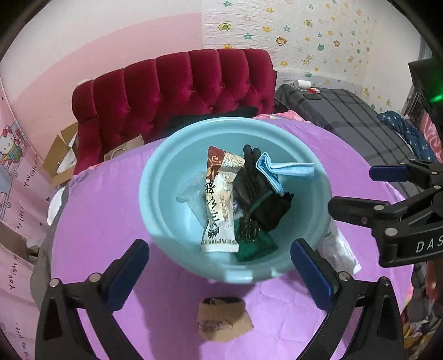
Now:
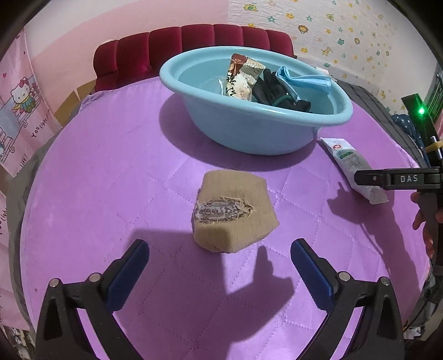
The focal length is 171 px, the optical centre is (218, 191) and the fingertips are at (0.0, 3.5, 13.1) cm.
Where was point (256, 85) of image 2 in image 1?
[237, 178]
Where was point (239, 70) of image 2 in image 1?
[217, 171]
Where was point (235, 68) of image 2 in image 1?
[212, 172]
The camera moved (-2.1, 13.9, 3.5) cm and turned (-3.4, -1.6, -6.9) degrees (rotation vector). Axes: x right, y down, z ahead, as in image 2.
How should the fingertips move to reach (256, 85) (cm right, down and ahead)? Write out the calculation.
In image 1: (237, 178)
Lens distortion: too large to triangulate
Estimated depth ≈ 22.9 cm
Right of the camera ≈ 6.1 cm
Down from the camera ≈ -16.9 cm
From the fingertips = (right, down, depth) - fingertips = (6.1, -16.9, 22.9) - (0.0, 3.5, 13.1) = (6.1, -20.4, 9.8) cm
Between the fingers? no
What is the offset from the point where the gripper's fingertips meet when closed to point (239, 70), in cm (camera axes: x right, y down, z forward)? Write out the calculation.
In image 1: (217, 171)
Lens distortion: too large to triangulate
Estimated depth ≈ 20.8 cm
Right of the camera ≈ 3.2 cm
Down from the camera ≈ -18.3 cm
From the fingertips = (right, down, depth) - fingertips = (3.2, -18.3, 20.8) - (0.0, 3.5, 13.1) = (3.2, -21.8, 7.7) cm
Between the fingers? no
